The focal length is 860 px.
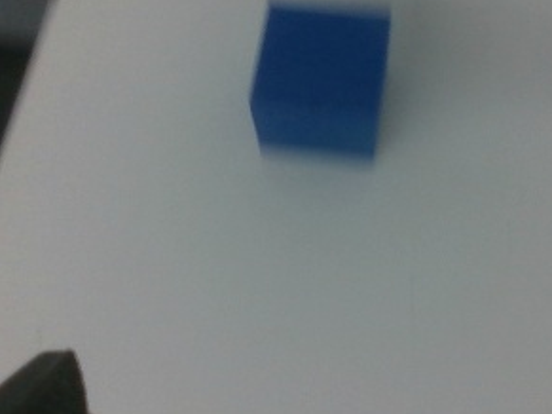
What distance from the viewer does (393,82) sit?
0.377 metres

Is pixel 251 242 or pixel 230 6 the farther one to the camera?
pixel 230 6

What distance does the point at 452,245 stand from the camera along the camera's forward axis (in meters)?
0.349

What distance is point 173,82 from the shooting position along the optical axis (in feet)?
1.262

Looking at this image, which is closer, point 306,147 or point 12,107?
point 306,147

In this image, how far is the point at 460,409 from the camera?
1.076 ft

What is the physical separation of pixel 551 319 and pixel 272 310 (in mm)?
111

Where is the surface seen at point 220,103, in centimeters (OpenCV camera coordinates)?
(-2.4, -4.6, 37.9)

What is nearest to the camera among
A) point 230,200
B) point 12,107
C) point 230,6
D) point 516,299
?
point 516,299

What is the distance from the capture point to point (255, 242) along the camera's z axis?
1.172 ft

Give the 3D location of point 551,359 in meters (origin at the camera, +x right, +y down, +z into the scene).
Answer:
(0.107, 0.059, 0.331)

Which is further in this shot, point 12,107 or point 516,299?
point 12,107

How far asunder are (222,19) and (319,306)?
141 millimetres

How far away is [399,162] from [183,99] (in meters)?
0.099

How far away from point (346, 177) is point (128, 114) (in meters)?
0.100

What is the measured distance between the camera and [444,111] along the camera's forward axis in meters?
0.370

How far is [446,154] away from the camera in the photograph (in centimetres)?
36.3

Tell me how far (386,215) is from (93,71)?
0.146 m

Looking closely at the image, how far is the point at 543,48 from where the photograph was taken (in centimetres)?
37.7

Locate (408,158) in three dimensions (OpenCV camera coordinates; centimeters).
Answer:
(5.7, -2.1, 36.4)

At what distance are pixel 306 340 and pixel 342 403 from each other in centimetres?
2.8

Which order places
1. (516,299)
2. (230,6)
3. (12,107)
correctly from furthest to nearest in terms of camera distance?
(12,107), (230,6), (516,299)

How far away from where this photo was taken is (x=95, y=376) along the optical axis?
345 millimetres
